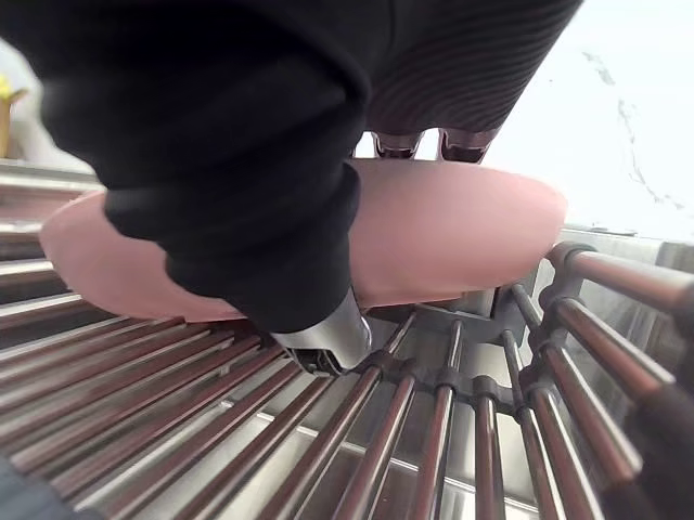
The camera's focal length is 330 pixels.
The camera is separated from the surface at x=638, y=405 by 2.5 inches.
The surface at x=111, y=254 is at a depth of 4.1 inches.
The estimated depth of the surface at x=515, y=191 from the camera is 3.8 inches.
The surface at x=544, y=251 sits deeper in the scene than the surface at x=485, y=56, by 1.8 inches.
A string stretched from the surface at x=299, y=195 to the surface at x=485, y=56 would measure 1.6 inches.
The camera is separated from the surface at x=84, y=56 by 1.4 inches.
